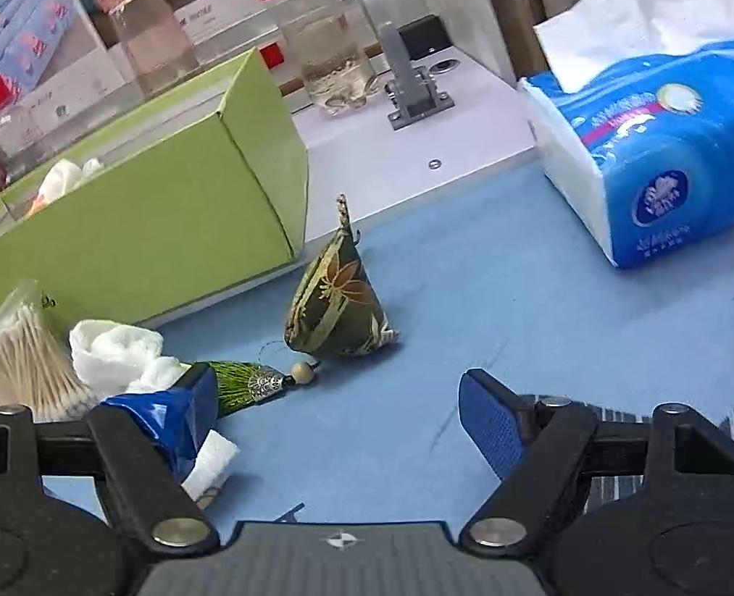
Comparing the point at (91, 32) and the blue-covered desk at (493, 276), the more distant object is the point at (91, 32).
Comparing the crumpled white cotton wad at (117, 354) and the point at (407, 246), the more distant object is the point at (407, 246).
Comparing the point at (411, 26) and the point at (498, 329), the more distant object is the point at (411, 26).
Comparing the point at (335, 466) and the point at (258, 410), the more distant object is the point at (258, 410).
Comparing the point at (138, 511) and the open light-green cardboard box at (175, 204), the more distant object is the open light-green cardboard box at (175, 204).
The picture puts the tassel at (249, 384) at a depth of 242 millimeters.
